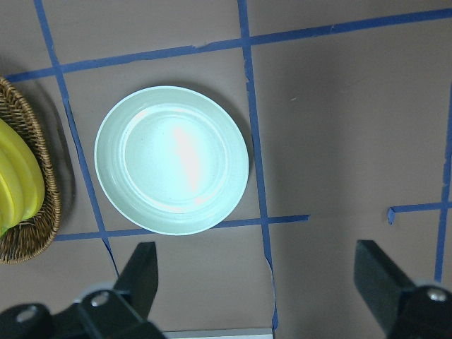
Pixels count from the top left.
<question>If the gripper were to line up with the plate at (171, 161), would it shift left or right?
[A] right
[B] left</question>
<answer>[B] left</answer>
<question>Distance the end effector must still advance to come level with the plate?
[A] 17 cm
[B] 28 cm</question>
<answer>[B] 28 cm</answer>
